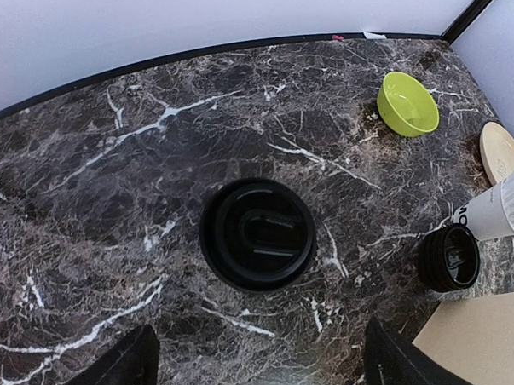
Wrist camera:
Prompt: Would a move to the left bring the gripper in line with the white straw cup at <488, 217>? Yes or no?
Response: no

Prompt: Would a move to the left bring the gripper in line with the brown paper bag at <488, 339>? Yes or no?
Response: no

Prompt: What's the forward offset of the black lidded paper cup at <257, 234> from the fingertips along the tool axis (mm)? A rough figure will do. Tell me briefly.
Response: Estimated 108 mm.

Prompt: Tell me the up/down offset of the brown paper bag at <488, 339> relative to the end effector's line of sight in the wrist image. (in mm) A rough figure will do. Tell me briefly.
Response: 143 mm down in the wrist view.

Prompt: So how far away from us is the white straw cup at <488, 217> in this picture (mm)? A rough figure will do. Tell me briefly.
Response: About 321 mm.

Prompt: Still short of the brown paper bag at <488, 339> after the jaws advance 100 mm straight ahead? Yes or no?
Response: no

Prompt: Determine whether the gripper is lined up with the black lidded paper cup at <257, 234> to a tolerance of 10 mm. Yes or no?
Response: no

